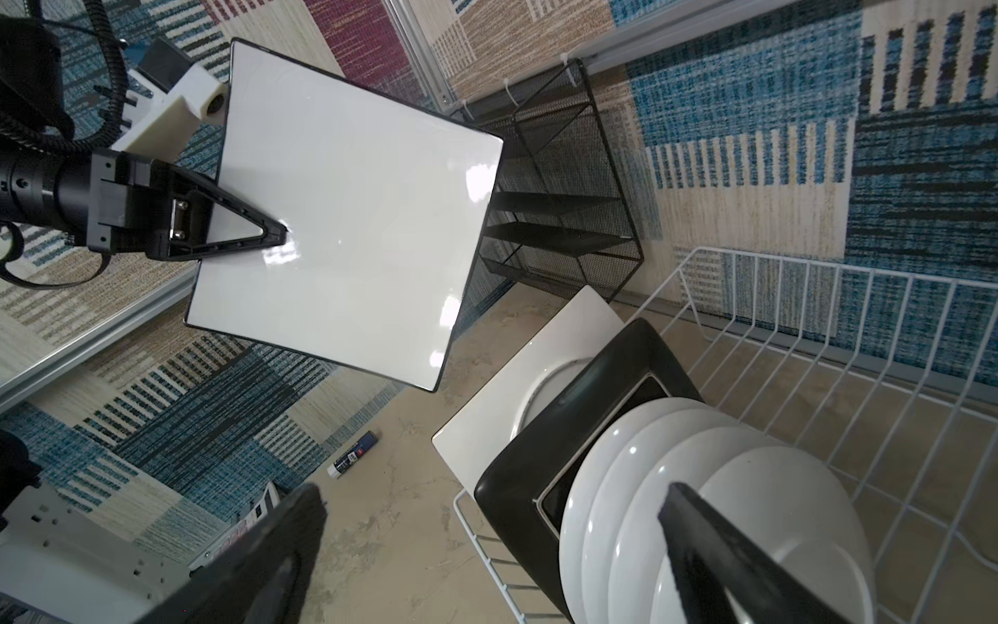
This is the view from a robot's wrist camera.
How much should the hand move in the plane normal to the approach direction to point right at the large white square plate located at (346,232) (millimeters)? Left by 121 mm, up by 7 mm
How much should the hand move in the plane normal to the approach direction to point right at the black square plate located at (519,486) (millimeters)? Right by 21 mm, down by 138 mm
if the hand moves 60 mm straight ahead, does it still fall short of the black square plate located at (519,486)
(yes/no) Yes
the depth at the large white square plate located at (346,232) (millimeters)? 298 mm
